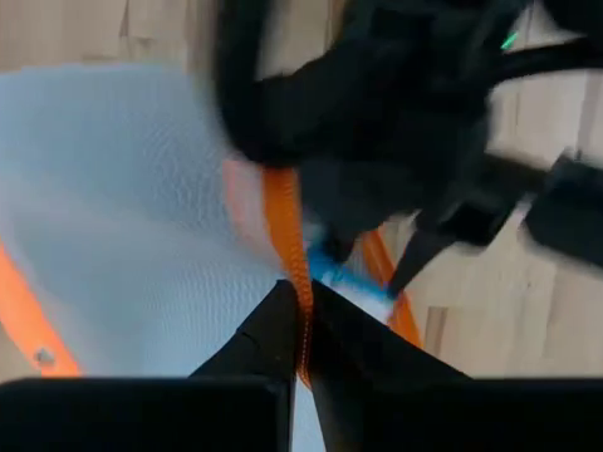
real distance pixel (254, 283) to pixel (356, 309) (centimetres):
18.7
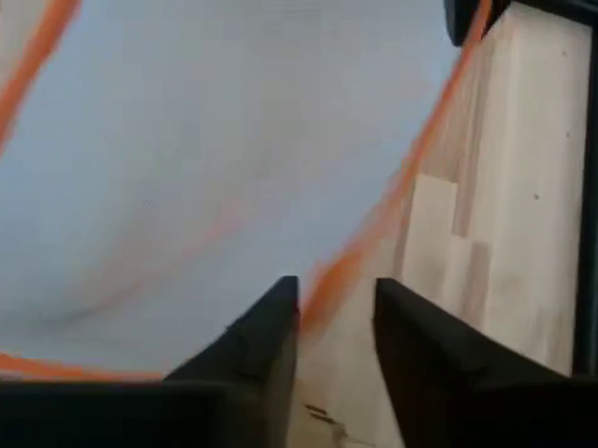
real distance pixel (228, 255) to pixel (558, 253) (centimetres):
32.5
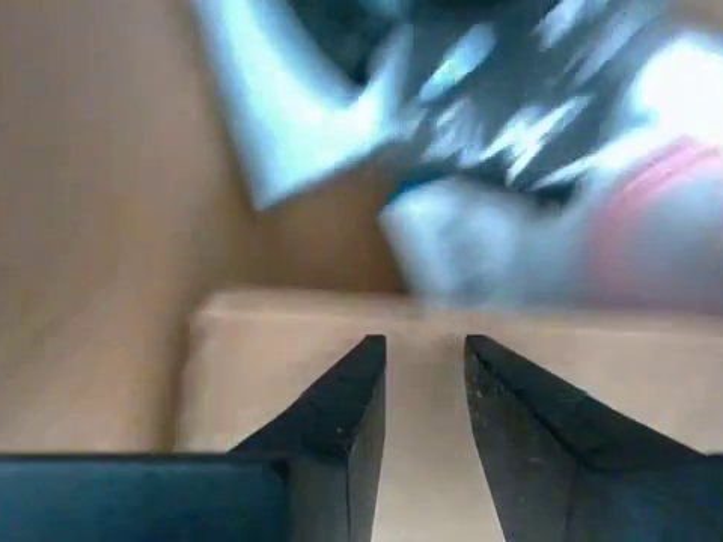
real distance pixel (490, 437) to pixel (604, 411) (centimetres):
2.5
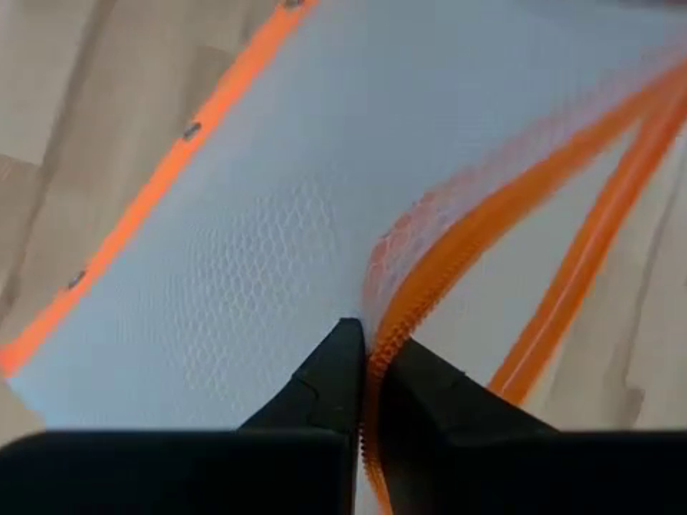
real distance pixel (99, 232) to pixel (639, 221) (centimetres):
40.2
